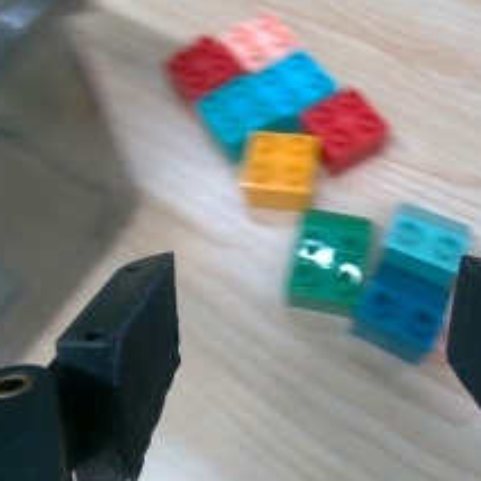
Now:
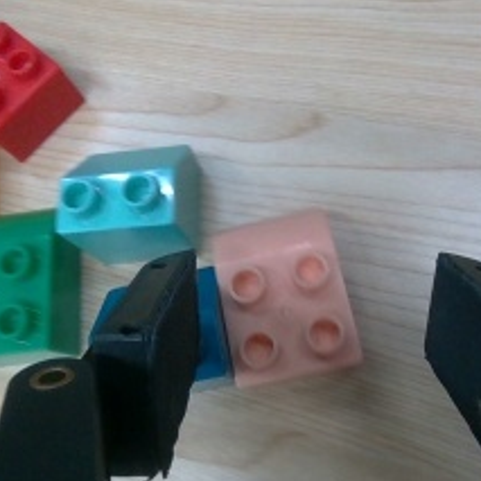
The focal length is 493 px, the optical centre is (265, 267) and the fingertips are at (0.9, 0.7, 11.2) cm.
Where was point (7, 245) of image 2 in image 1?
[343, 234]
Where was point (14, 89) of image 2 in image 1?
[360, 134]
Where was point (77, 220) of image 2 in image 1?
[399, 242]
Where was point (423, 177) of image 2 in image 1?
out of view
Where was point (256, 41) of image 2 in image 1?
out of view
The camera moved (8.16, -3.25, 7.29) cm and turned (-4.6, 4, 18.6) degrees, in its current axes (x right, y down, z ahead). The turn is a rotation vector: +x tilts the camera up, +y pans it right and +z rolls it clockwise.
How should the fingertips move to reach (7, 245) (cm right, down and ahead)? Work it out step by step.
In image 1: (343, 234)
Lens distortion: small
Corrected for the turn = (343, 234) rotated by (4.6, -4, -18.6) degrees = (288, 177)
Disparity in x = 288 - 7 = 281 px
Pixels from centre = 288 - 265 = 23 px
Depth = (focal length · move right - pixels from centre · move ahead) / disparity = (493 · 8.16 - 23 · 7.29) / 281 = (4022.88 - 167.67) / 281 = 3855.21 / 281 = 13.7 cm
Right of the camera = (x - centre x) · depth / focal length = (7 - 265) · 13.7 / 493 = -7.2 cm
Down from the camera = (y - centre y) · depth / focal length = (245 - 267) · 13.7 / 493 = -0.6 cm
Offset = (right, down, depth) - fingertips = (-7.2, -0.6, 13.7) - (0.9, 0.7, 11.2) = (-8.1, -1.3, 2.5) cm
Would the fingertips close on that exact spot? no
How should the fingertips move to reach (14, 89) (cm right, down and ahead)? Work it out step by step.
In image 1: (360, 134)
Lens distortion: small
Corrected for the turn = (360, 134) rotated by (4.6, -4, -18.6) degrees = (273, 74)
Disparity in x = 273 - 14 = 259 px
Pixels from centre = 273 - 265 = 8 px
Depth = (focal length · move right - pixels from centre · move ahead) / disparity = (493 · 8.16 - 8 · 7.29) / 259 = (4022.88 - 58.32) / 259 = 3964.56 / 259 = 15.3 cm
Right of the camera = (x - centre x) · depth / focal length = (14 - 265) · 15.3 / 493 = -7.8 cm
Down from the camera = (y - centre y) · depth / focal length = (89 - 267) · 15.3 / 493 = -5.5 cm
Offset = (right, down, depth) - fingertips = (-7.8, -5.5, 15.3) - (0.9, 0.7, 11.2) = (-8.7, -6.2, 4.1) cm
Would the fingertips close on that exact spot? no
